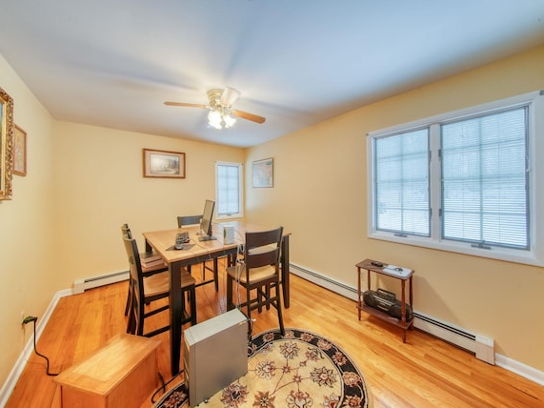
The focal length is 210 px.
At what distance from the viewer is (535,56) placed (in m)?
1.36

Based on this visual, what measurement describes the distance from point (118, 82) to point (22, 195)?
1289mm

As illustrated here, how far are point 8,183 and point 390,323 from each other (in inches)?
128

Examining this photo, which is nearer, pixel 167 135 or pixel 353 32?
pixel 353 32

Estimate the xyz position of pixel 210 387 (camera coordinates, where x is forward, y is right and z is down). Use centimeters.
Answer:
(133, -39, 118)

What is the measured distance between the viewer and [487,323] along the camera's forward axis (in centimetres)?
157

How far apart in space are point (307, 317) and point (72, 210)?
3.31m

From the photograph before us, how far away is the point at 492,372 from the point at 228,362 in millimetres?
1913

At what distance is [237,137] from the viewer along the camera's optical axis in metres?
3.59

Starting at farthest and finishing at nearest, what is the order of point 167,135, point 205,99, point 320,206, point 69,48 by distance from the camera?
point 167,135 > point 320,206 > point 205,99 > point 69,48

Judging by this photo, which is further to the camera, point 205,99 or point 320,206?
point 320,206

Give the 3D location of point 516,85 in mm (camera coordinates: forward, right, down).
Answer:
(1425, 1770, -854)

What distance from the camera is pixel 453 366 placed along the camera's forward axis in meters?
1.51

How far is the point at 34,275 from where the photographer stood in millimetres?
2017

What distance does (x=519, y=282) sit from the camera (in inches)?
56.6

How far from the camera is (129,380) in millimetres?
1228

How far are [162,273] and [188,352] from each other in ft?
3.28

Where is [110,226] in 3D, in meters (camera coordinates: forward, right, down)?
(3.09, -2.36, 0.33)

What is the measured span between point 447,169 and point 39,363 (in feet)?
12.2

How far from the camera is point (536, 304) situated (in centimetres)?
138

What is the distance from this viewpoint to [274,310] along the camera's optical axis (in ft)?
7.63

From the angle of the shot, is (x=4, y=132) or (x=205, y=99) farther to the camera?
(x=205, y=99)

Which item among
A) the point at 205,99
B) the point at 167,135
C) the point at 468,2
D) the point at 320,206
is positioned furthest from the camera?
the point at 167,135
